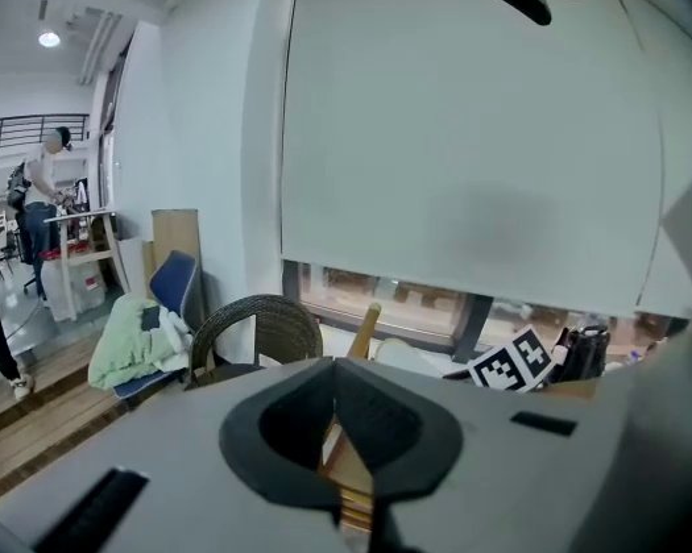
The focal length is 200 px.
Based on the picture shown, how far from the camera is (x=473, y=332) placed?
76.1 cm

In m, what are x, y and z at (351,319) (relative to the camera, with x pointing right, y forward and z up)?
(0.029, 1.063, -0.231)

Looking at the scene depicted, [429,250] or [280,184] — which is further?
[280,184]

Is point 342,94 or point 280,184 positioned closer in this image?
point 342,94

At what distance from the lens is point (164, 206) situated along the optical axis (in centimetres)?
89.4

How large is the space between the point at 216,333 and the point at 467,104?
4.142 feet

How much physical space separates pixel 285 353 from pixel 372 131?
88.5 cm

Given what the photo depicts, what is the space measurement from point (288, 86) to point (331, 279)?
105.5 centimetres

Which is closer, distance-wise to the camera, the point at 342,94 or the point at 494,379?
the point at 494,379

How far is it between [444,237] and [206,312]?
126.3cm

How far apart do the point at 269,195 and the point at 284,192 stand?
0.215ft

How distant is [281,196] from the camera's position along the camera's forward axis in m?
0.82

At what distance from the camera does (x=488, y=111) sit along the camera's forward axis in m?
0.46

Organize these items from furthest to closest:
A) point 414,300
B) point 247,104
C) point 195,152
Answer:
point 414,300, point 195,152, point 247,104

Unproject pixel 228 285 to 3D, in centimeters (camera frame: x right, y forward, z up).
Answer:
(-54.2, 83.5, -4.7)

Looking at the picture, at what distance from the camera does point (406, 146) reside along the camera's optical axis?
0.59 metres

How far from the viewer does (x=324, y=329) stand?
1.03m

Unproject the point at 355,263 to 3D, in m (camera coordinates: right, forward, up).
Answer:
(0.038, 0.804, 0.050)

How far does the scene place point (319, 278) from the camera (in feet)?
4.14

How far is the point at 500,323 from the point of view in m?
0.94

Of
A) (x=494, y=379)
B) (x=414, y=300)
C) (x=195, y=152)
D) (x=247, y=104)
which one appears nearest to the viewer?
(x=494, y=379)

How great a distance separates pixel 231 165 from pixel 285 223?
0.34m

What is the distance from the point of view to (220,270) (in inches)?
32.58
